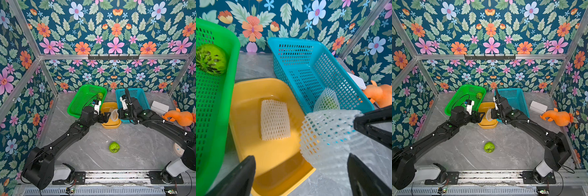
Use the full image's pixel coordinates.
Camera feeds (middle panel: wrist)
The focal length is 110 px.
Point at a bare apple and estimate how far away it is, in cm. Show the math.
Pixel: (210, 59)
Endpoints: (205, 72), (216, 46)
Size in the image = √((216 - 205)² + (72 - 46)²) = 28 px
True size ≈ 7.0 cm
Depth = focal length × true size / size in the image = 110 × 7.0 / 28 = 27.5 cm
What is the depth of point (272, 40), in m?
0.346
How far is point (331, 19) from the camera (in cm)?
51.5
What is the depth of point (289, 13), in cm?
41.3
